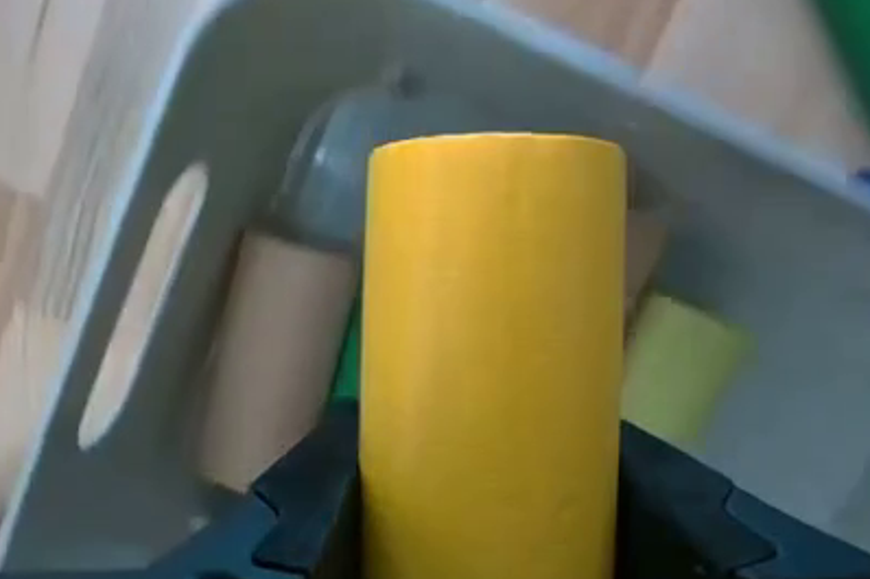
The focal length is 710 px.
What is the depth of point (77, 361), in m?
0.11
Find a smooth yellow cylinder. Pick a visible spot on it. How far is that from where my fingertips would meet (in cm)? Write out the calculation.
Where the fingertips would meet: pixel (463, 436), depth: about 11.0 cm
Smooth yellow cylinder: pixel (490, 394), depth: about 7.3 cm
Ahead = object depth - fingertip depth = 7.3 - 11.0 = -3.7 cm
Right of the fingertips: about -0.1 cm
Down from the fingertips: about -1.1 cm
Total distance = sqrt(ahead^2 + right^2 + down^2) = sqrt((-3.7)^2 + (-0.1)^2 + (-1.1)^2) = 3.9 cm
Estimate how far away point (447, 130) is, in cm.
17.8
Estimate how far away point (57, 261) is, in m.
0.19
